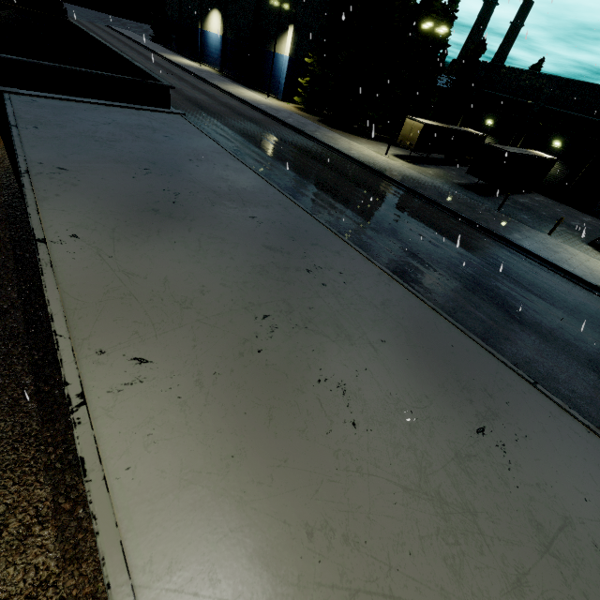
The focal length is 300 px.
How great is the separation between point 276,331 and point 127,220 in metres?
1.59

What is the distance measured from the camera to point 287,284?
2.25 m

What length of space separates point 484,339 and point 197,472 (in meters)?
10.8

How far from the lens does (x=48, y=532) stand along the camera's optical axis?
12.9 feet

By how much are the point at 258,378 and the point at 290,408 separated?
23cm

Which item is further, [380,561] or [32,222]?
[32,222]

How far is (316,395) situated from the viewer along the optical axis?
5.14ft

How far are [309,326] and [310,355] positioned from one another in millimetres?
244

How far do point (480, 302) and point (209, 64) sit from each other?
6901 cm

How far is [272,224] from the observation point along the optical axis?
2961 mm

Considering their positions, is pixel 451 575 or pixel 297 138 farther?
pixel 297 138

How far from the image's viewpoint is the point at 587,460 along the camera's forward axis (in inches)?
64.9

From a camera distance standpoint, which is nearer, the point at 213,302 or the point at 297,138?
the point at 213,302

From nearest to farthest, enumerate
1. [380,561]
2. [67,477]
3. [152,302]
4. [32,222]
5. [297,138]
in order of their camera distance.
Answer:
[380,561]
[152,302]
[32,222]
[67,477]
[297,138]

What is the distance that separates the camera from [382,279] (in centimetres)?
263

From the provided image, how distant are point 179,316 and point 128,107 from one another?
5111 millimetres

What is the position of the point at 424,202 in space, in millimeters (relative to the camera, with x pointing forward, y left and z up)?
(20844, -8631, 6807)

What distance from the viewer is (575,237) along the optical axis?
22703mm

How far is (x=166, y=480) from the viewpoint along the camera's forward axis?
1.12 metres

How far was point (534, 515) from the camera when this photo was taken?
4.43 ft

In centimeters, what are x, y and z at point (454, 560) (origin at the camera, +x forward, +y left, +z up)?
(114, -59, -99)

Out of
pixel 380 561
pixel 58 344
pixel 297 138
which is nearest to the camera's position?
pixel 380 561

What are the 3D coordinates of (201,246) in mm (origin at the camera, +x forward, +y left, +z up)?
(2377, 784, 427)
